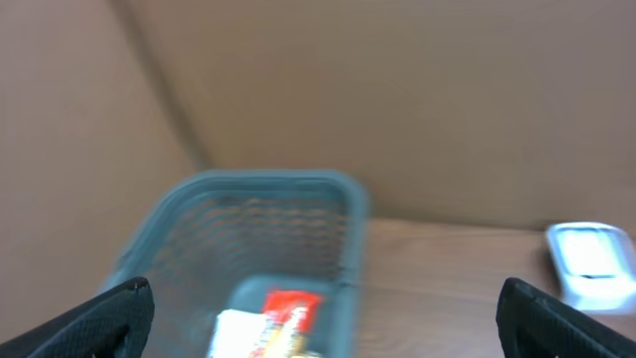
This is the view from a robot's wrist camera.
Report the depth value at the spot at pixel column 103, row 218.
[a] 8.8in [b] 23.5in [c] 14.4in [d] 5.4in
b
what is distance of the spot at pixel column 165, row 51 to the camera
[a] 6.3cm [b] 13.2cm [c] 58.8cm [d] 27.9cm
c
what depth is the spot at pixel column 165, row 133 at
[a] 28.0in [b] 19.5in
a
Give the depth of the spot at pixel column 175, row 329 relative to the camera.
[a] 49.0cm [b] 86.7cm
a
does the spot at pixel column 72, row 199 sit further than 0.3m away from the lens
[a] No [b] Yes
b
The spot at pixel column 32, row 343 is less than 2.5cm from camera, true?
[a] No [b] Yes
a
